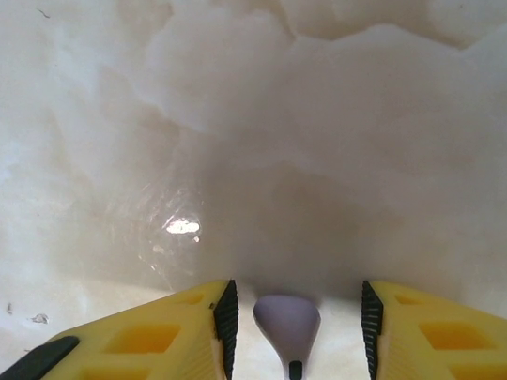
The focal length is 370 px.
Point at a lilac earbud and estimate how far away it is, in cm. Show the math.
Pixel: (286, 322)
Edges: (270, 343), (320, 317)
Size in pixels = √((320 − 270)² + (343 − 317)²) = 56 px
Real size ≈ 1.4 cm
Distance from the camera = focal length × real size ÷ size in pixels = 370 × 1.4 ÷ 56 = 9.2 cm
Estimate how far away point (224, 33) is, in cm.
7.8
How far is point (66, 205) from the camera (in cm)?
9.6
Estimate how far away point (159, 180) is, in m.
0.09
